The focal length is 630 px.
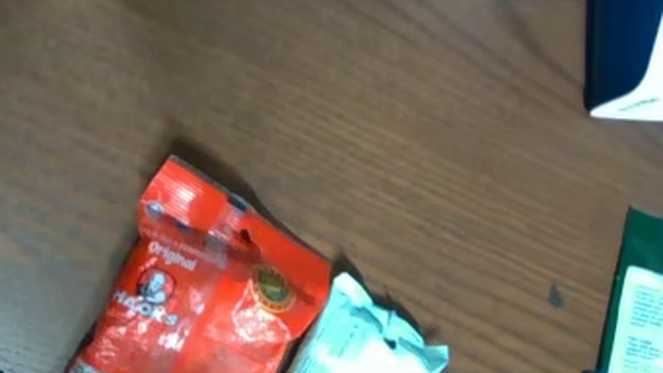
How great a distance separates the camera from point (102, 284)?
318 millimetres

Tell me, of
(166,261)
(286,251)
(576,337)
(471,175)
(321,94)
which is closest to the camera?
(166,261)

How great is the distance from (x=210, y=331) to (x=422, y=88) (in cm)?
19.3

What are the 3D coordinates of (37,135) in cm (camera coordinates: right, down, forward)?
(-14.8, -2.6, 30.6)

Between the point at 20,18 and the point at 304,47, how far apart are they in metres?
0.15

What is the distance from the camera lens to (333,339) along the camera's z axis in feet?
1.12

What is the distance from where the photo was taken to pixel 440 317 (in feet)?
1.29

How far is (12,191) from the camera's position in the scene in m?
0.30

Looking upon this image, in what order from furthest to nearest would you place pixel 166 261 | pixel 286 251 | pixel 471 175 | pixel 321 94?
pixel 471 175
pixel 321 94
pixel 286 251
pixel 166 261

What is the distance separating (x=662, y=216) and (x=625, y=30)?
0.467ft

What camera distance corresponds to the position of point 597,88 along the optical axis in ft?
1.40

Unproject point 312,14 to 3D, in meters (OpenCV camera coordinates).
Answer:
(-0.012, -0.099, 0.362)

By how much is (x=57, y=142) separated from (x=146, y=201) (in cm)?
5.7

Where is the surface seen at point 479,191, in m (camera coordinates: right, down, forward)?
(0.091, 0.003, 0.404)

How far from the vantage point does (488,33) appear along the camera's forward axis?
1.338ft

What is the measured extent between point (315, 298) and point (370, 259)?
0.162 feet

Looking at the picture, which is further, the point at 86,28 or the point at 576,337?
the point at 576,337

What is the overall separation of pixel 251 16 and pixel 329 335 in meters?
0.18

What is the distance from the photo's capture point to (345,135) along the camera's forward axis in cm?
37.0

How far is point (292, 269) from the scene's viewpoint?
339mm

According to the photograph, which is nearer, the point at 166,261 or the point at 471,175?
the point at 166,261

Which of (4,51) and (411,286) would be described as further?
(411,286)

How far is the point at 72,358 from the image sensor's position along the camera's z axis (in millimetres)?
311
